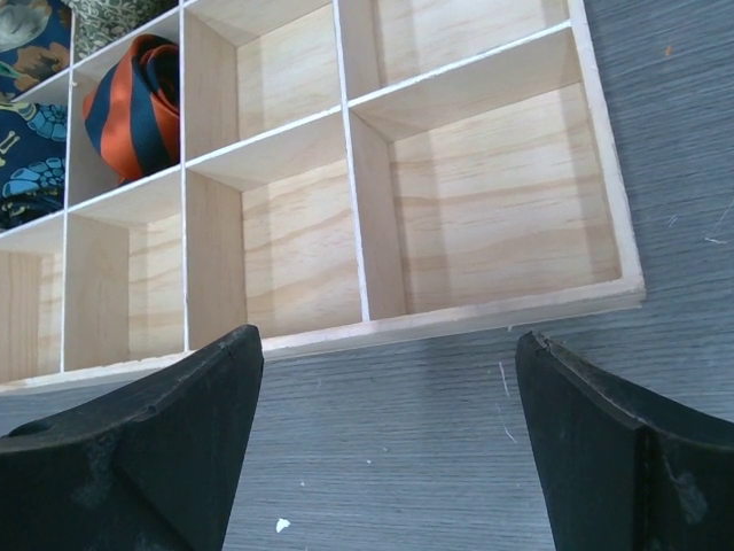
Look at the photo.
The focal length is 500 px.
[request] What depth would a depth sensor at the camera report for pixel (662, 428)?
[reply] 2.8 inches
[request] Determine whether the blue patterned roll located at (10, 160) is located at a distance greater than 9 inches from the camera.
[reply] Yes
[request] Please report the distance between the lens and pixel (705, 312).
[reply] 7.8 inches
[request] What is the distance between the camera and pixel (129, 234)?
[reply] 14.8 inches
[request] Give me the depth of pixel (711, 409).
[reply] 7.6 inches
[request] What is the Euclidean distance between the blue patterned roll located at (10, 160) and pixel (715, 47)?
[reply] 16.5 inches
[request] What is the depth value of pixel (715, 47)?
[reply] 8.3 inches
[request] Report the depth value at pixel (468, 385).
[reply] 9.5 inches
